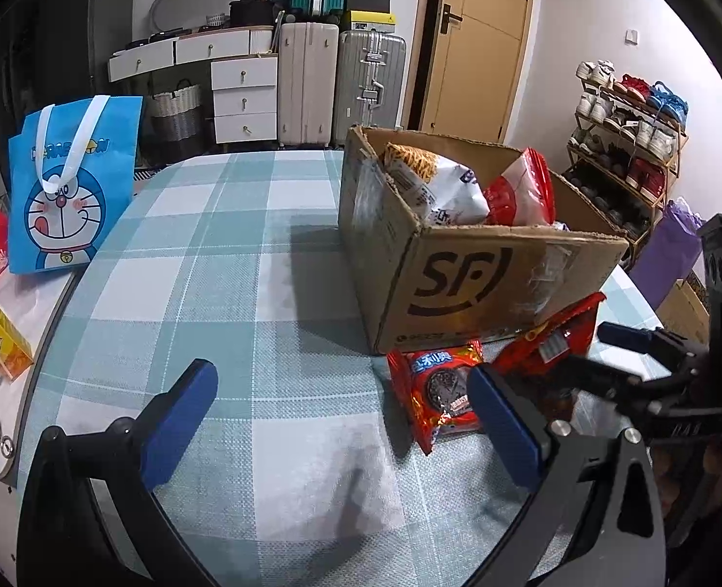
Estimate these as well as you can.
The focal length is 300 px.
<question>Compute the depth of the spot at (324,48) in camera coordinates. I need it in m.</question>
<answer>1.55</answer>
<question>Can you tell if the spot at (321,137) is more than 4.4 m away from the camera? (Y/N)</question>
<answer>N.</answer>
<question>Guess how far the spot at (223,327) is from the lens. I need it in m.</question>
<answer>0.27</answer>
<question>Which is closer: the spot at (380,324), the spot at (150,134)?</question>
<answer>spot at (380,324)</answer>
<question>What is the Euclidean distance between the spot at (321,137) and the spot at (324,48)? I need it in m.</question>
<answer>0.72</answer>
<question>The spot at (535,87): more than 1 m from the lens or not? (Y/N)</question>
<answer>Y.</answer>
